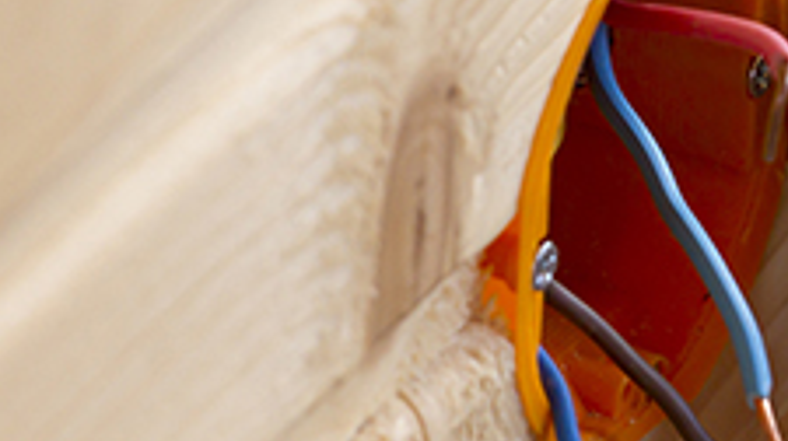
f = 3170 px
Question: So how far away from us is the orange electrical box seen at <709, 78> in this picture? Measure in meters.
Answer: The depth is 0.411 m.

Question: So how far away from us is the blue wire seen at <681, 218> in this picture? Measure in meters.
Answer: The depth is 0.379 m.

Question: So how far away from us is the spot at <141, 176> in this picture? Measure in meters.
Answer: The depth is 0.324 m.

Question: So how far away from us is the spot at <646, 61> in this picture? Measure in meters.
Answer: The depth is 0.417 m.

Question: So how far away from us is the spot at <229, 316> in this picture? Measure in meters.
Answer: The depth is 0.338 m.

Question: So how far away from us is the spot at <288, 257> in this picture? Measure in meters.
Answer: The depth is 0.343 m.

